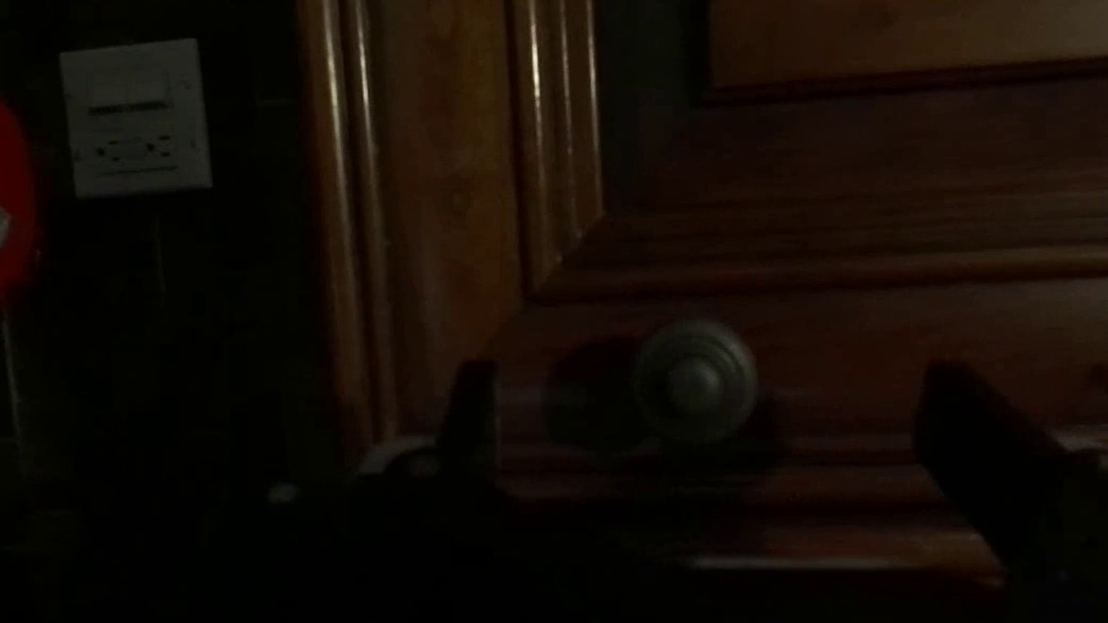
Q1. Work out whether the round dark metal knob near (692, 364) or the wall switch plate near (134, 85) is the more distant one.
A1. The wall switch plate.

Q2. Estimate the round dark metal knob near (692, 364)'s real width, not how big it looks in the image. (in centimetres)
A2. 2.6 centimetres.

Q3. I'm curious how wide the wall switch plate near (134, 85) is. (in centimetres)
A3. 11.1 centimetres.

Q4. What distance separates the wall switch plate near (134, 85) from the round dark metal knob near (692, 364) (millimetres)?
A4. 589 millimetres.

